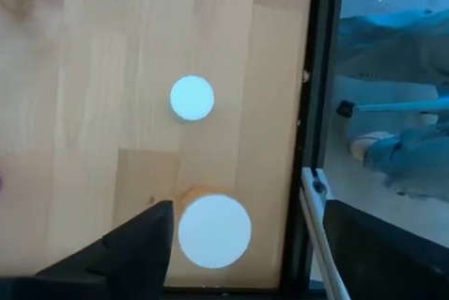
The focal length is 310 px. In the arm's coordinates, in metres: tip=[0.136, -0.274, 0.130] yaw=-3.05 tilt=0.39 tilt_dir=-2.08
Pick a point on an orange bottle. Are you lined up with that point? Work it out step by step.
Orange bottle: at (213, 228)
Where the gripper would land: (207, 191)
Offset right in the picture ≈ 0.004 m
Offset up in the picture ≈ -0.022 m
Picture right, in the arm's axes = (cos(yaw), sin(yaw)) = (cos(-3.05), sin(-3.05)) = (-0.996, -0.091)
Picture up, in the arm's axes = (-sin(yaw), cos(yaw)) = (0.091, -0.996)
Move = offset right × picture right + offset up × picture up = 0.004 × (-0.996, -0.091) + (-0.022) × (0.091, -0.996) = (-0.006, 0.022) m
New position = tip + move = (0.136, -0.274) + (-0.006, 0.022) = (0.130, -0.252) m
Length of the move = √((-0.006)² + 0.022²) = 0.023 m
Lined up (within 0.02 m)? 0.023 ≥ 0.02, so no
